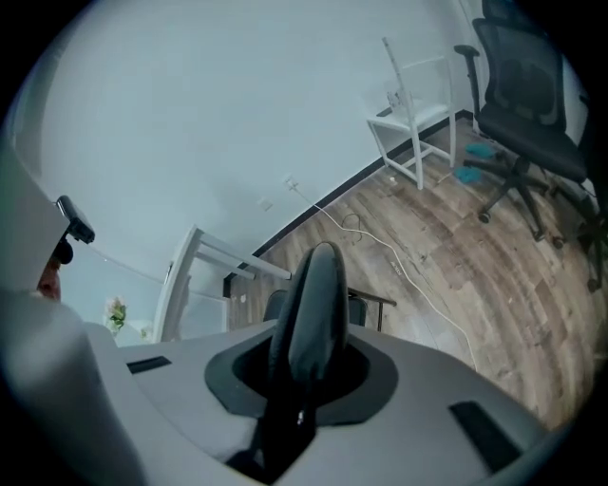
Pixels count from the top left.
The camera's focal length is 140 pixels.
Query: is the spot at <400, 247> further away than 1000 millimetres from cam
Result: nope
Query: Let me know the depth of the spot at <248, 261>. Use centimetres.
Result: Maybe 85.0 centimetres.
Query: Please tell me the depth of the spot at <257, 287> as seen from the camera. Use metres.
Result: Around 1.304 metres.
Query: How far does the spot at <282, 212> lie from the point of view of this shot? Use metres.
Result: Roughly 1.180 metres from the viewpoint.
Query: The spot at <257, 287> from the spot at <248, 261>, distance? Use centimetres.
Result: It's about 54.7 centimetres.
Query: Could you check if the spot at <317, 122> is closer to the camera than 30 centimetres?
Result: nope
